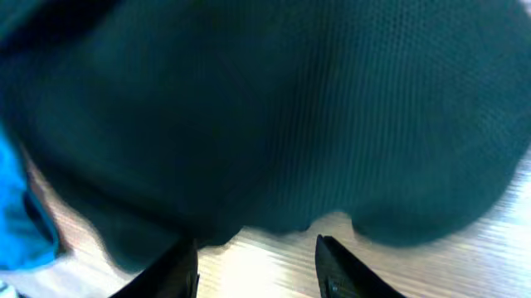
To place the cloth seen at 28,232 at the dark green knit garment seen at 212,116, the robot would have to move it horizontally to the right in the image.
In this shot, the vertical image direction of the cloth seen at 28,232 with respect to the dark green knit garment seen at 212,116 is down.
